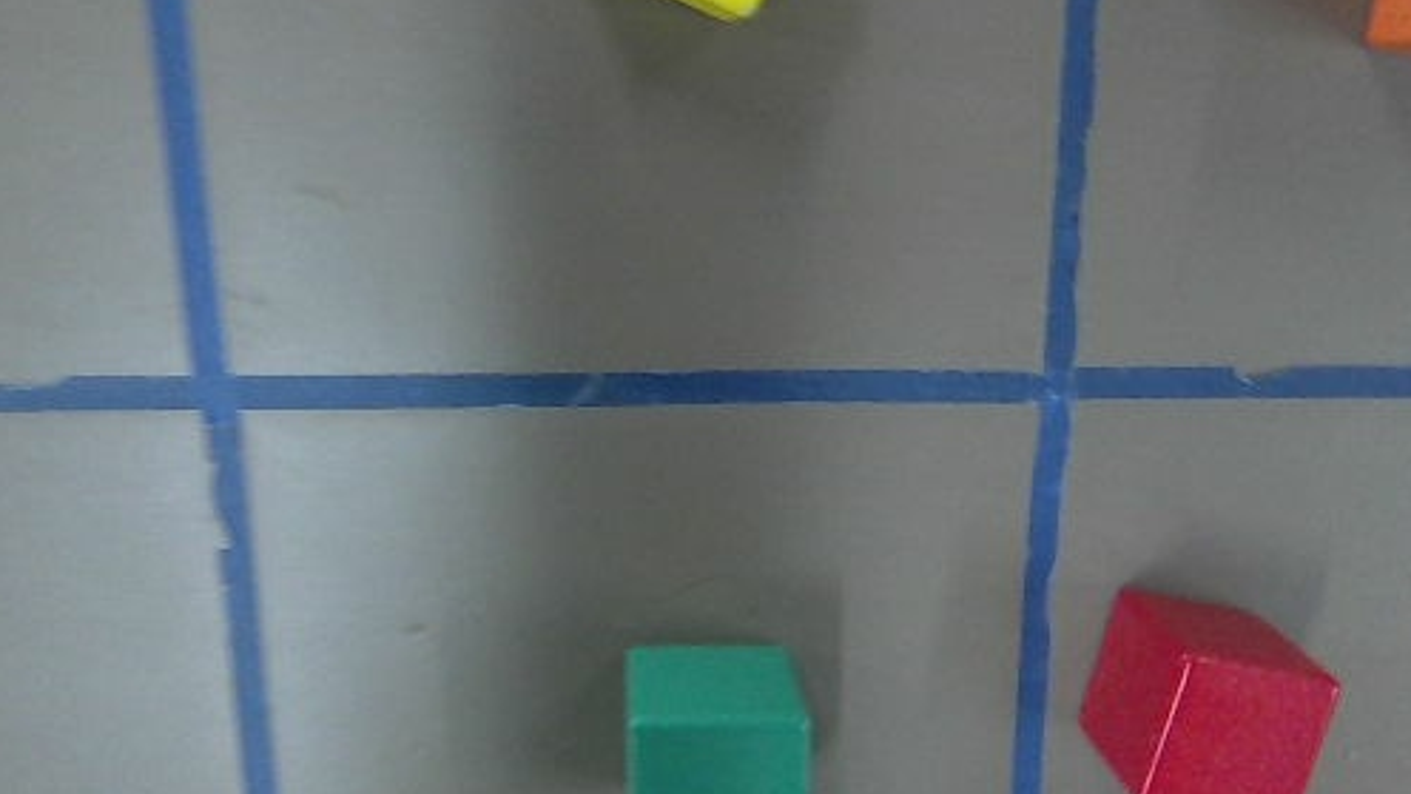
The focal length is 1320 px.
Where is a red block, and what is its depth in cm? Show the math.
Pixel: (1204, 710)
Edge pixels: (1095, 676), (1317, 745)
Span in the image = sqrt((1317 - 1095)^2 + (745 - 676)^2) = 232 px
Real span: about 6.4 cm
Depth = focal length * real span / span in the image = 1320 * 6.4 / 232 = 36.4 cm
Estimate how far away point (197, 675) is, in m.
0.389
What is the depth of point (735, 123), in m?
0.362
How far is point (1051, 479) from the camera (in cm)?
39.7
